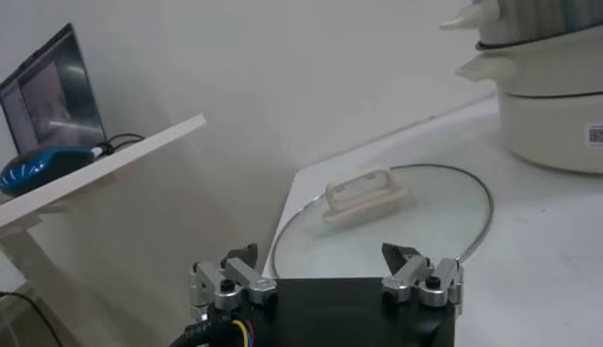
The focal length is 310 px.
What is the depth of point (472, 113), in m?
0.611
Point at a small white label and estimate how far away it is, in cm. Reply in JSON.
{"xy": [594, 128], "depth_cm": 28.4}
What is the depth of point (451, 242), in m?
0.316
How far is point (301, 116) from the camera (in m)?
0.713
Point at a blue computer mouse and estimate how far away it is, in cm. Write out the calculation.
Location: (42, 165)
Edges: (37, 150), (51, 180)
Apparent size = sqrt((51 - 37)^2 + (180 - 150)^2) = 33 px
Actual size: about 3.5 cm
Depth = focal length * actual size / apparent size = 310 * 3.5 / 33 = 32.9 cm
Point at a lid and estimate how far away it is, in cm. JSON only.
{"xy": [438, 223], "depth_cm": 35.2}
